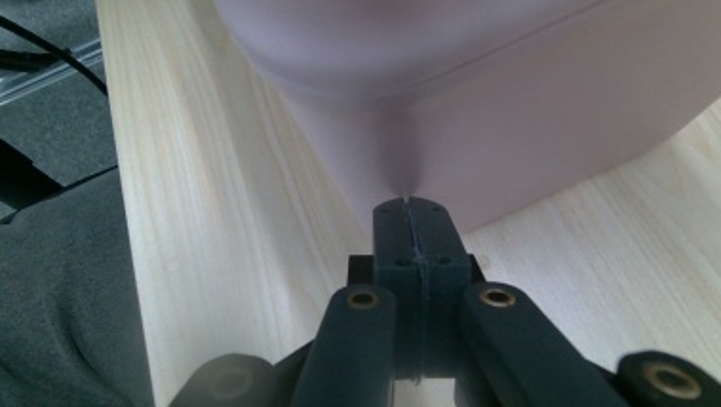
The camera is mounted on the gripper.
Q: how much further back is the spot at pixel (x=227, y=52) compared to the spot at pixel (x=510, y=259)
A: 6.8 cm
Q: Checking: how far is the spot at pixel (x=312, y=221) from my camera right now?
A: 19.4 cm
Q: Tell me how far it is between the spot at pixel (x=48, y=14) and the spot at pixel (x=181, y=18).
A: 137.3 cm
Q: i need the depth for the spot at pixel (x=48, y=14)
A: 125.7 cm
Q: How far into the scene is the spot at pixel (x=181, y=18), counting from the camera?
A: 25.6 cm
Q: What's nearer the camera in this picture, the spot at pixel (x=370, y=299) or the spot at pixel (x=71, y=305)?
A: The spot at pixel (x=370, y=299)
